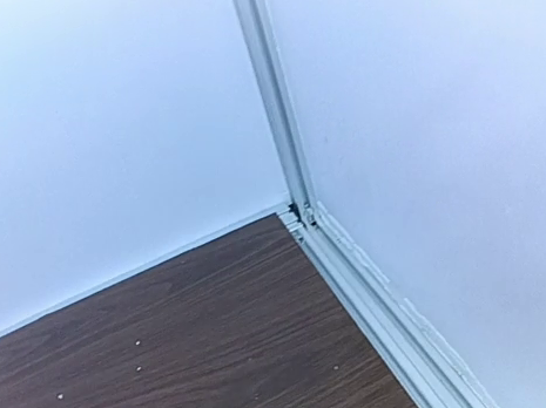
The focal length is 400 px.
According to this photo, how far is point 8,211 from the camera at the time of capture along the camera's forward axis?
0.447 metres

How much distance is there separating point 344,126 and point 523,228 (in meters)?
0.217

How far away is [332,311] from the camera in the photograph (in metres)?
0.379

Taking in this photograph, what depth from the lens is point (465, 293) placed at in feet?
0.820

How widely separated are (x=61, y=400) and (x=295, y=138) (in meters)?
0.433

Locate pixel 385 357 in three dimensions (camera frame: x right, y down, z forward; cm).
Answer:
(9.8, 13.3, 31.9)

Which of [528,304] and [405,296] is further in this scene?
[405,296]

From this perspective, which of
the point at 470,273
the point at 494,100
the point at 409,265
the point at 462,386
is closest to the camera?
the point at 494,100

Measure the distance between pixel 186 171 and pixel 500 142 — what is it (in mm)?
408

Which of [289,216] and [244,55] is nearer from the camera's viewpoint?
[244,55]

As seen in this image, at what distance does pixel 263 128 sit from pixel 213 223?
0.149 meters

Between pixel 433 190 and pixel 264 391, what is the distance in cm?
21.9

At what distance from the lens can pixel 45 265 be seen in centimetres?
49.3

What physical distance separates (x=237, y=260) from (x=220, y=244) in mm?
52

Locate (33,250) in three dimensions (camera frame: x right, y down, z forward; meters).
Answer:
(-0.331, 0.058, 0.479)

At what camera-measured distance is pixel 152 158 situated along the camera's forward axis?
0.493 metres

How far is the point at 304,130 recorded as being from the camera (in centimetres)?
49.1

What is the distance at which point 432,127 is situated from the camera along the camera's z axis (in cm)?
23.6

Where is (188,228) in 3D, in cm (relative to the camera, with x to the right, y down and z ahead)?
(-11.8, 3.3, 54.8)

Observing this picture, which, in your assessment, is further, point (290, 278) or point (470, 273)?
point (290, 278)

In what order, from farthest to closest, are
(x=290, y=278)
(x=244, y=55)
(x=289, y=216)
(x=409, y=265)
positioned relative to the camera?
(x=289, y=216) > (x=244, y=55) > (x=290, y=278) > (x=409, y=265)

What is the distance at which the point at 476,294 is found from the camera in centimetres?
23.8

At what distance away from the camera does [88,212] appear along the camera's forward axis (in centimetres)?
48.9
